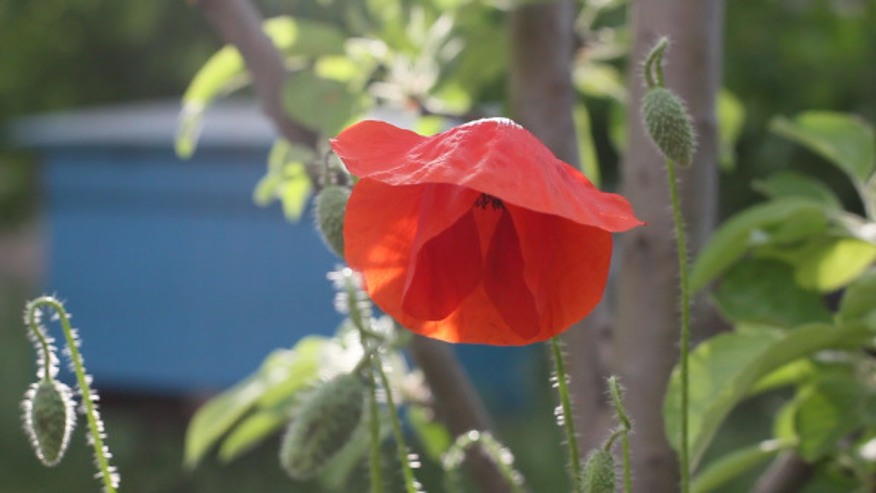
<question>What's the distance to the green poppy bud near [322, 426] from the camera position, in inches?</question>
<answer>Maybe 15.9in.</answer>
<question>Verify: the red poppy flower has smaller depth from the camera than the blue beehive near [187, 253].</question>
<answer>yes</answer>
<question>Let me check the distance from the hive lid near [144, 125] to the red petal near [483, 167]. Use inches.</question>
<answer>They're about 59.1in apart.</answer>
